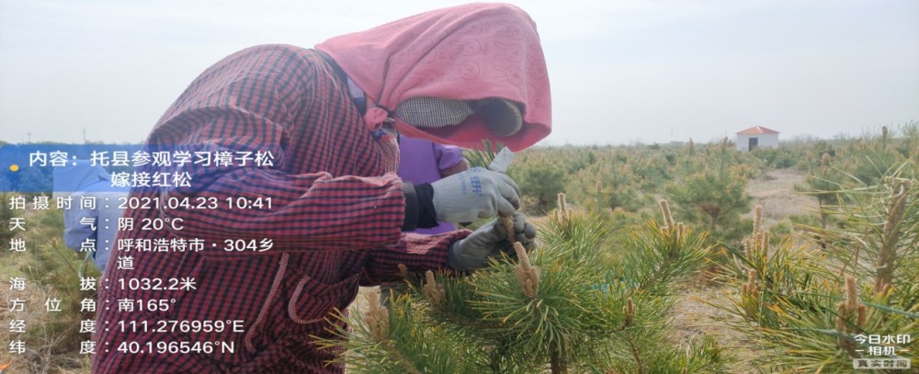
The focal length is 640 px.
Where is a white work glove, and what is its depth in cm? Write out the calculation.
Pixel: (474, 196)
Opposite edges: (434, 199), (519, 191)
Size in pixels = sqrt((519 - 434)^2 + (199 - 191)^2) = 85 px
Actual size ≈ 14.0 cm
Distance from the camera = focal length * actual size / size in pixels = 640 * 14.0 / 85 = 105.4 cm
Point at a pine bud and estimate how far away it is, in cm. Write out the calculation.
Pixel: (526, 273)
Opposite edges: (517, 242), (532, 297)
Size in pixels = sqrt((532 - 517)^2 + (297 - 242)^2) = 57 px
Actual size ≈ 8.5 cm
Distance from the camera = focal length * actual size / size in pixels = 640 * 8.5 / 57 = 95.4 cm
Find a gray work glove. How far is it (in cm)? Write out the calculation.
Pixel: (490, 243)
Opposite edges: (447, 261), (534, 226)
Size in pixels = sqrt((534 - 447)^2 + (261 - 226)^2) = 94 px
Actual size ≈ 17.6 cm
Distance from the camera = focal length * actual size / size in pixels = 640 * 17.6 / 94 = 119.8 cm
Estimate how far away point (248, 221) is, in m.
0.90
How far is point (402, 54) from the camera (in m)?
1.18
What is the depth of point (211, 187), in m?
0.90
